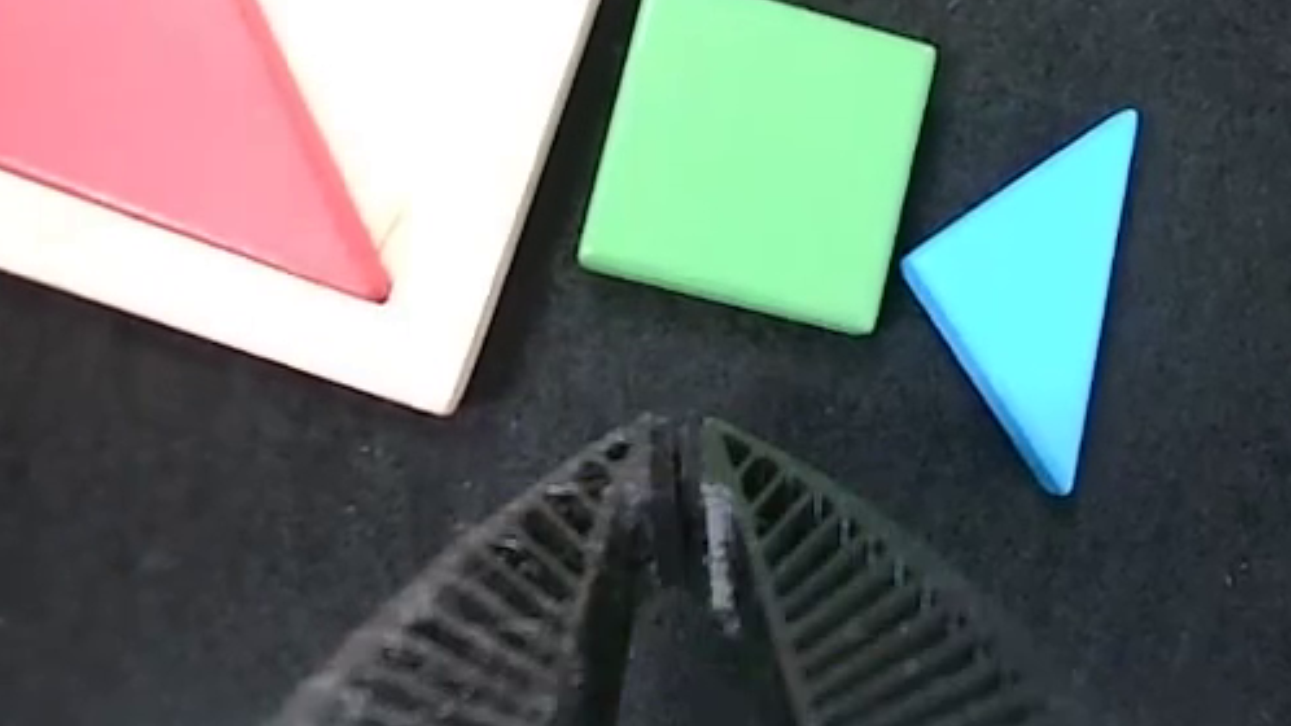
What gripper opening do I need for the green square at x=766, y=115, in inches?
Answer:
About 1.4 in.
